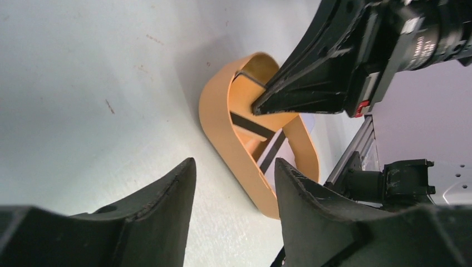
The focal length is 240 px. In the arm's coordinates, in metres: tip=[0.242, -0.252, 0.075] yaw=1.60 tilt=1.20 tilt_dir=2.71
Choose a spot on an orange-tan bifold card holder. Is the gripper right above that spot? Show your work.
Orange-tan bifold card holder: pixel (262, 144)
Spot straight below the gripper: (170, 162)
Error right in the picture ~ 0.122 m
Error up in the picture ~ 0.020 m
Picture right, in the arm's axes = (cos(yaw), sin(yaw)) = (cos(1.60), sin(1.60)) = (-0.029, 1.000)
Picture up, in the arm's axes = (-sin(yaw), cos(yaw)) = (-1.000, -0.029)
Move = error right * picture right + error up * picture up = 0.122 * (-0.029, 1.000) + 0.020 * (-1.000, -0.029) = (-0.024, 0.121) m
New position = tip + move = (0.242, -0.252) + (-0.024, 0.121) = (0.218, -0.131) m
Distance to move = sqrt((-0.024)**2 + 0.121**2) = 0.123 m
Lined up (within 0.02 m)? 0.123 >= 0.02, so no
